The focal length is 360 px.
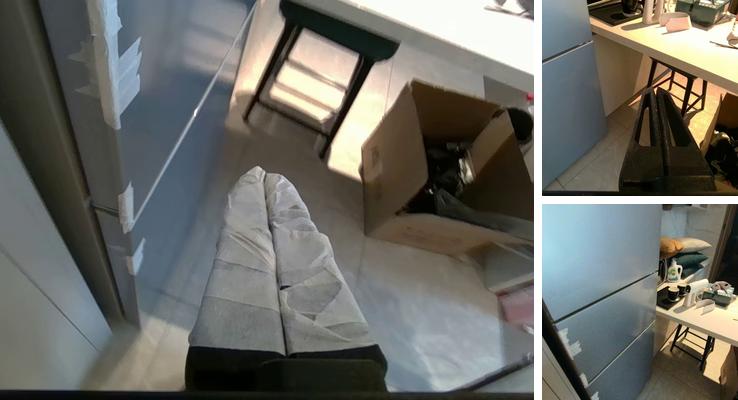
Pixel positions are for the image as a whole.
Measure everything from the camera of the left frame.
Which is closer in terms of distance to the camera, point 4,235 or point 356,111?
point 4,235

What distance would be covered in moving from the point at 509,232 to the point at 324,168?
705 millimetres

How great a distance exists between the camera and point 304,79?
1.88 meters

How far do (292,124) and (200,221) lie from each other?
663mm

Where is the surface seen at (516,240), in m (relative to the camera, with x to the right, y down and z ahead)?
(0.843, 0.140, 1.329)

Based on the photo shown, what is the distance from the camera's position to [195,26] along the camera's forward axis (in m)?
0.42

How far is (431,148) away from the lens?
161.7cm

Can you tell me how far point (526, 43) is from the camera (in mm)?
904

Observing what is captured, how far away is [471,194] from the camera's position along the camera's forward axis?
63.76 inches

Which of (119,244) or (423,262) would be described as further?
(423,262)

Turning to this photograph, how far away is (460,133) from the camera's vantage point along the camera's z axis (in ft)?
5.36

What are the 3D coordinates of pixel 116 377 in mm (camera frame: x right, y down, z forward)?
(-456, 535, 1051)

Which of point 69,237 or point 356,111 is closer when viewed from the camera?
point 69,237

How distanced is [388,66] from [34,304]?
2.13 metres

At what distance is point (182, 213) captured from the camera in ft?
2.93

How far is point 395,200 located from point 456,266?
0.47 metres

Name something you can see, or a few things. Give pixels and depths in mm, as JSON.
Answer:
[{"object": "open cardboard box", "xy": [394, 161], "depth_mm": 1433}]

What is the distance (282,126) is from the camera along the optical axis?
1690mm
